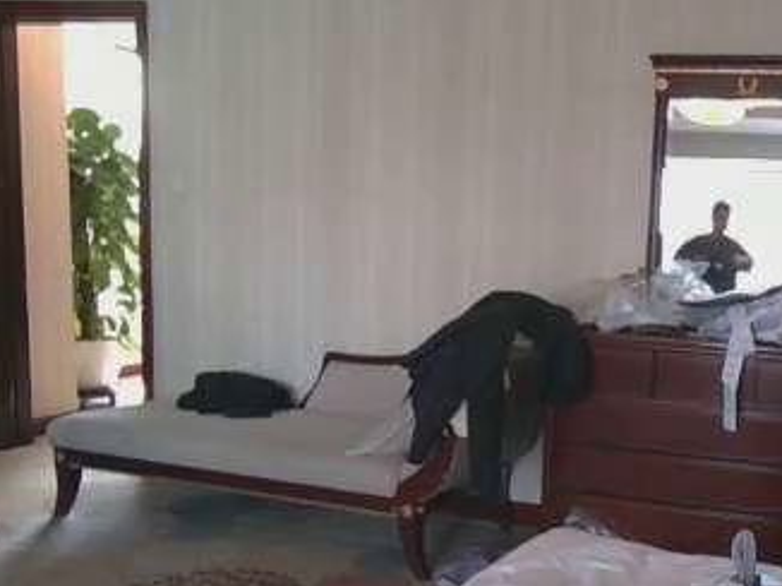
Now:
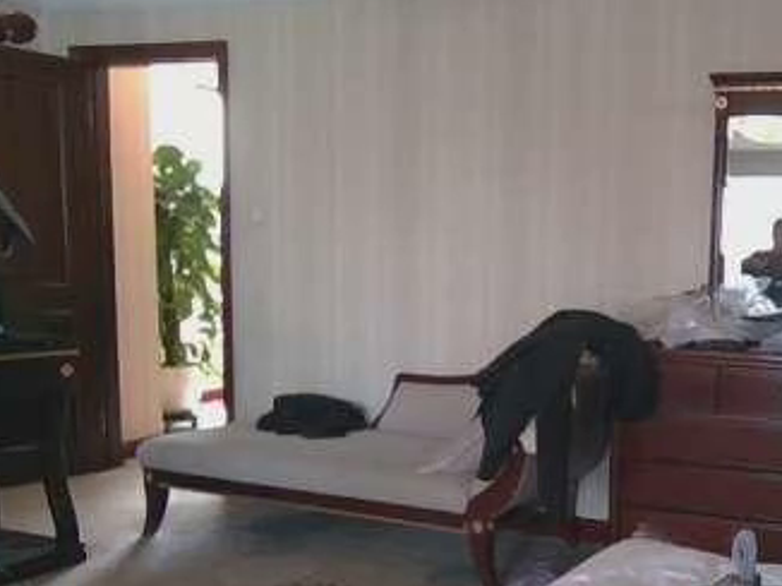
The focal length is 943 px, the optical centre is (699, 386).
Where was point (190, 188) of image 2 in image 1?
[108, 154]
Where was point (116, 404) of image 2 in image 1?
[25, 379]
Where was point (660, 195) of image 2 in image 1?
[599, 176]
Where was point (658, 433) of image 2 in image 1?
[592, 418]
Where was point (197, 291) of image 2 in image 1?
[116, 262]
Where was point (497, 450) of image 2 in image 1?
[428, 433]
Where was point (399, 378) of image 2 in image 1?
[327, 357]
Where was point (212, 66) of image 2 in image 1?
[130, 26]
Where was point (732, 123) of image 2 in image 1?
[673, 105]
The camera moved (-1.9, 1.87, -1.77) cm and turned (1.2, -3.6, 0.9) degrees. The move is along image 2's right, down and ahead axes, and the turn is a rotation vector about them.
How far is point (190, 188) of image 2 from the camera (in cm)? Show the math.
Match in image 1: (108, 154)
Lens distortion: too large to triangulate
Estimated depth ≈ 526.4 cm
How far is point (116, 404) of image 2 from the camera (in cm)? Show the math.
Match in image 1: (25, 379)
Lens distortion: too large to triangulate
Estimated depth ≈ 491.2 cm
